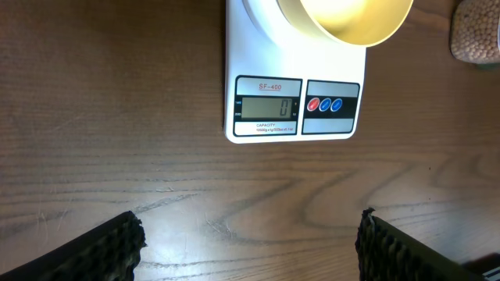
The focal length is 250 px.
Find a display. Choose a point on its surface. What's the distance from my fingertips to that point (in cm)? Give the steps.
Where the fingertips would meet: at (249, 230), depth: about 9.5 cm
Display: at (259, 108), depth: about 23.5 cm
Ahead = object depth - fingertip depth = 23.5 - 9.5 = 14.0 cm
Right of the fingertips: about 0.8 cm
Down from the fingertips: about -6.4 cm
Straight-line distance = sqrt(ahead^2 + right^2 + down^2) = sqrt(14.0^2 + 0.8^2 + (-6.4)^2) = 15.4 cm
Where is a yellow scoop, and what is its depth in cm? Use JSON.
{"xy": [358, 23], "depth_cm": 22.8}
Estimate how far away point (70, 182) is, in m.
0.20
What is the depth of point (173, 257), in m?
0.24
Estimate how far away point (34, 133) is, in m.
0.19
